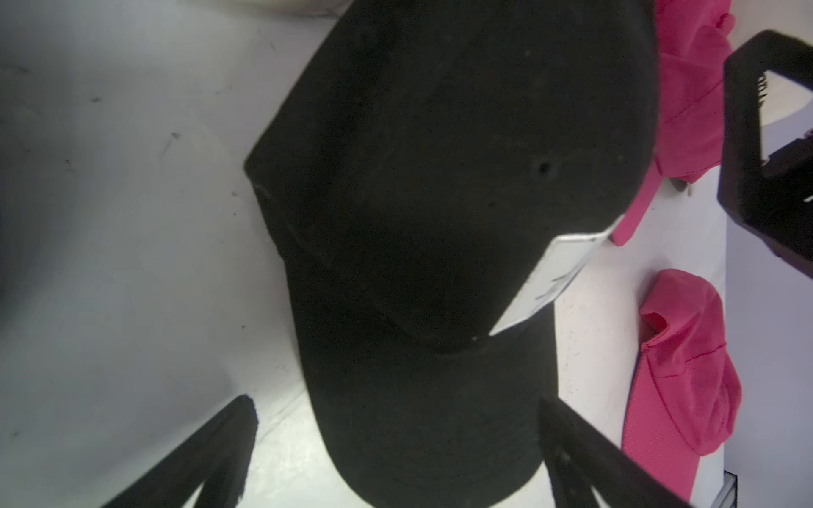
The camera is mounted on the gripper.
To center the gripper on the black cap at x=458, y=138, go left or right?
right

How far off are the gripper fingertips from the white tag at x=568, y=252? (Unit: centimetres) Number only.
7.3

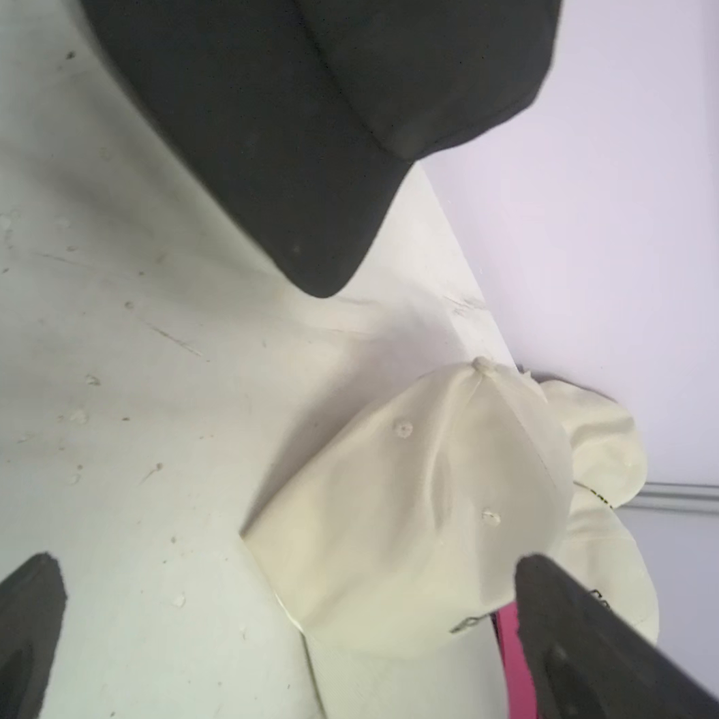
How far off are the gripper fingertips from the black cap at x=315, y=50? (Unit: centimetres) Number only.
17.3

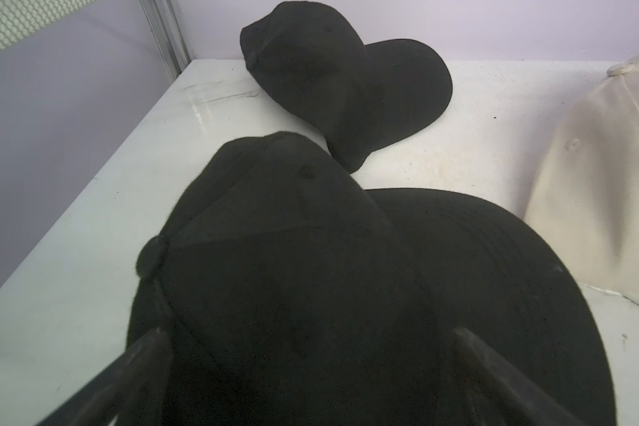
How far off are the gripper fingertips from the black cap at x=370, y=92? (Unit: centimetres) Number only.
20.0

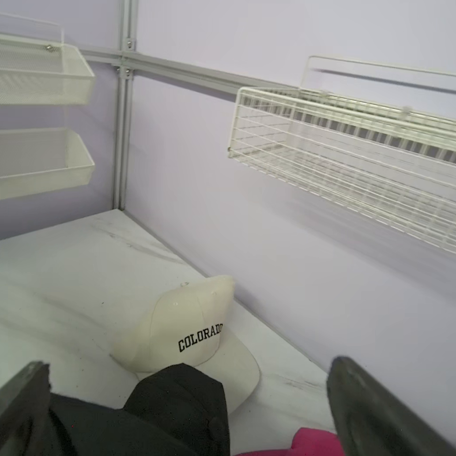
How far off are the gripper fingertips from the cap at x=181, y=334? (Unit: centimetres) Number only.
38.6

